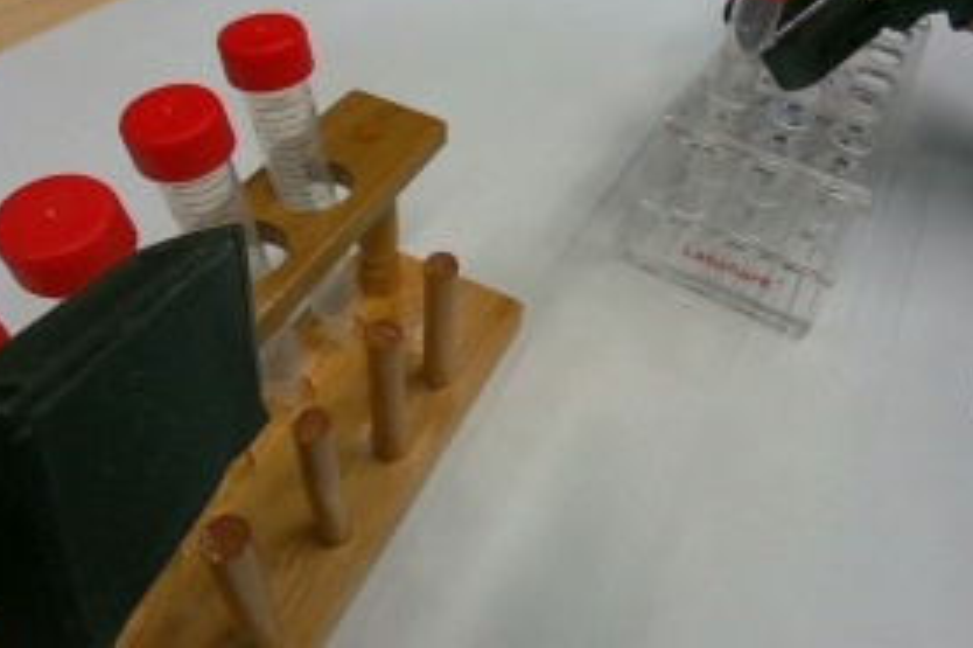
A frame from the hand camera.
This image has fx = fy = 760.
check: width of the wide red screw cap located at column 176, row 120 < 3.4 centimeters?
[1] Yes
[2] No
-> [1]
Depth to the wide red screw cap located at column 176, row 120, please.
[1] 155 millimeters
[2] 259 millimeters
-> [1]
